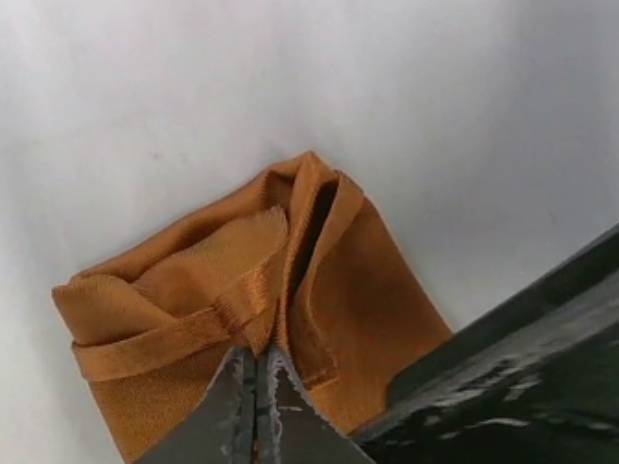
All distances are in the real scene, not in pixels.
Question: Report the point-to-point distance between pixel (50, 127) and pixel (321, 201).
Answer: 7.3 centimeters

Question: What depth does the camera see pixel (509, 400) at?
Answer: 11.5 centimeters

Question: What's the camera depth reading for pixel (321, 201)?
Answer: 18.3 centimeters

